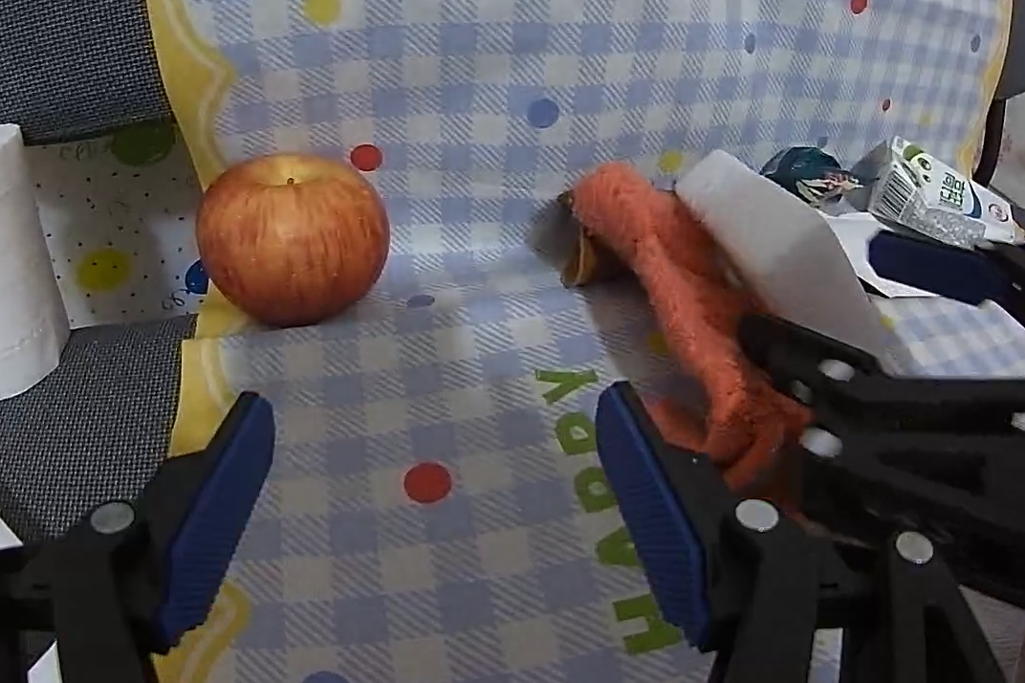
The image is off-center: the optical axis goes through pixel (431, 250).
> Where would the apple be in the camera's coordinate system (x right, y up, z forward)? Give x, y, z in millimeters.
-53, 8, 221
